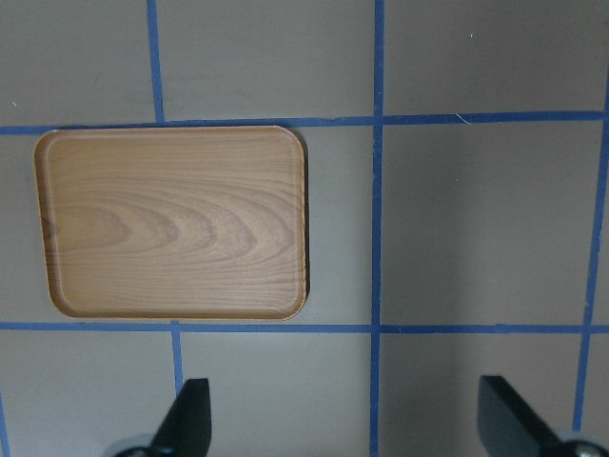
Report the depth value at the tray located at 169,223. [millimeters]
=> about 514 mm
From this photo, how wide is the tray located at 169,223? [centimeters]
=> about 31.2 cm
